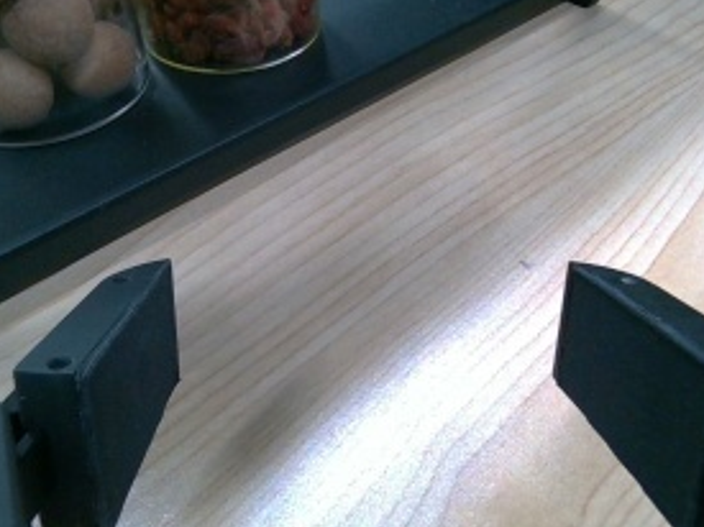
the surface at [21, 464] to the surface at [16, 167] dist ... 166 millimeters
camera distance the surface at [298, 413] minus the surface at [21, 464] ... 86 millimeters
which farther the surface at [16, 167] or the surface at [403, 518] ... the surface at [16, 167]
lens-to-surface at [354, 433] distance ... 147 millimeters
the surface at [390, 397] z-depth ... 154 millimeters
